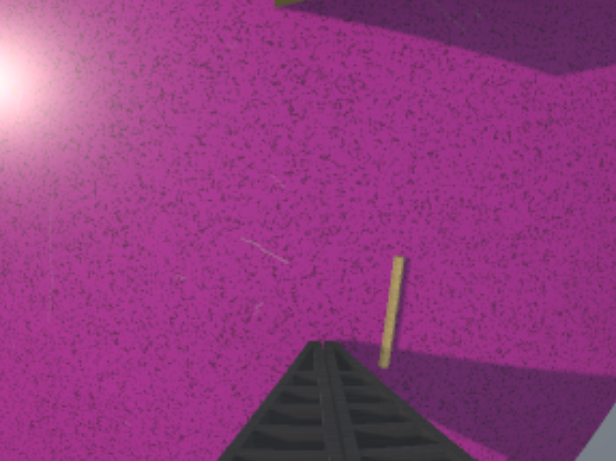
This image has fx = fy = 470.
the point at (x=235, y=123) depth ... 14 centimetres
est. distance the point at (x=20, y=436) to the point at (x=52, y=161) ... 12 centimetres
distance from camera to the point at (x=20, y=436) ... 16 centimetres
